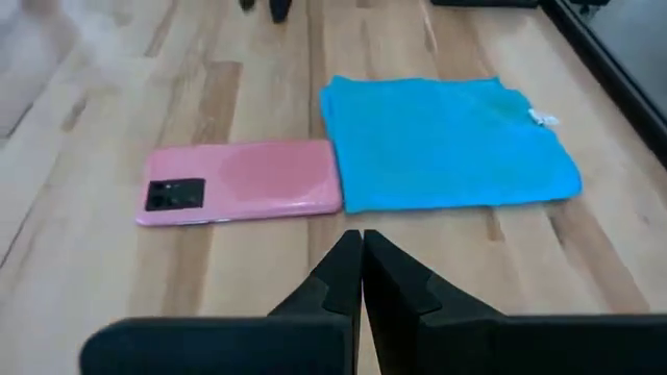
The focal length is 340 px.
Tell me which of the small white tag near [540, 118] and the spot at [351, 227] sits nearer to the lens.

spot at [351, 227]

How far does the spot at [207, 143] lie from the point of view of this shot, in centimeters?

29.0

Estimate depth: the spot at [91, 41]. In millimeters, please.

357

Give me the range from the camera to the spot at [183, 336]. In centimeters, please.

3.4

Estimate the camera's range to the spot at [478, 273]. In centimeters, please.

24.5

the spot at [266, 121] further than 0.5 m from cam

nope

